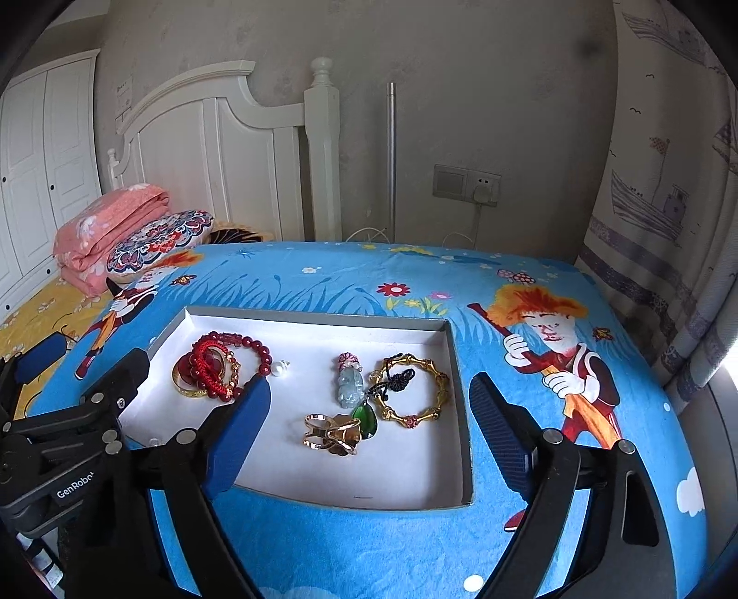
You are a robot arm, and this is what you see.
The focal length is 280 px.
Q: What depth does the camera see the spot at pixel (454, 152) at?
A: Estimated at 62.5 centimeters.
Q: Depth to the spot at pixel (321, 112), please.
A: That's 60.2 centimeters.
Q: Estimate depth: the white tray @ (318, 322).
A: The white tray @ (318, 322) sits about 27.2 centimeters away.
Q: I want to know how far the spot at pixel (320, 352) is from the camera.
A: Approximately 26.0 centimeters.
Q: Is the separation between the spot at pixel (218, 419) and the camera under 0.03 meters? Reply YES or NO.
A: NO
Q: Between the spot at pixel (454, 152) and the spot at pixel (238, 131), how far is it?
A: I'd say 66.1 centimeters.
